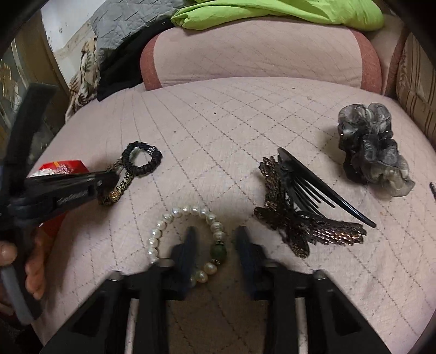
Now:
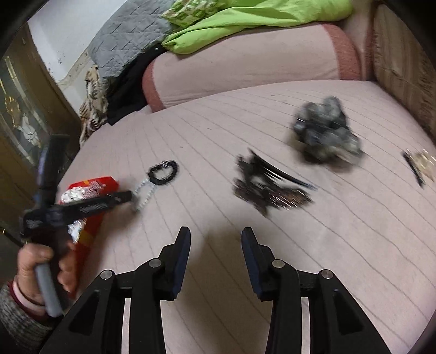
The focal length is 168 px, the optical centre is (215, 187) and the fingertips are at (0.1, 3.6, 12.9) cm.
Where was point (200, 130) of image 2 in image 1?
[203, 114]
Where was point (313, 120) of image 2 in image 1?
[364, 128]
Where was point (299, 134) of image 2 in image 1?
[345, 141]
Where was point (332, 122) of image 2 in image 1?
[381, 136]
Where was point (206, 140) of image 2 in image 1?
[210, 127]
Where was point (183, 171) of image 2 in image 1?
[171, 160]
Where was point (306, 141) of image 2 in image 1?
[361, 153]
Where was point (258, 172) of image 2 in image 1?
[290, 184]
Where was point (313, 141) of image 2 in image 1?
[369, 156]
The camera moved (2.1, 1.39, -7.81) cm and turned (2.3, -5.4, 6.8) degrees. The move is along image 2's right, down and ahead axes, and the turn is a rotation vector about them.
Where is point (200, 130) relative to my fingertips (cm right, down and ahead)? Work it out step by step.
In image 1: (203, 114)
Lens distortion: too large to triangulate
Depth by eye ~ 32.9 cm
Right of the camera ~ -3.0 cm
Down from the camera ~ -11.8 cm
Offset = (right, down, depth) - fingertips = (-3.0, -11.8, 32.9) - (0.1, 3.6, 12.9) = (-3.1, -15.4, 20.0) cm
If I closed now, would that point be between the fingertips? no
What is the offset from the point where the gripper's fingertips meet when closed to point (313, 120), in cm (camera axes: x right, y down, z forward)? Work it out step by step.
In image 1: (364, 128)
Lens distortion: too large to triangulate
Depth by eye ~ 16.7 cm
Right of the camera ~ 11.9 cm
Down from the camera ~ -8.1 cm
Offset = (right, down, depth) - fingertips = (11.9, -8.1, 16.7) - (0.1, 3.6, 12.9) = (11.8, -11.7, 3.8) cm
If I closed now, would that point be between the fingertips? no
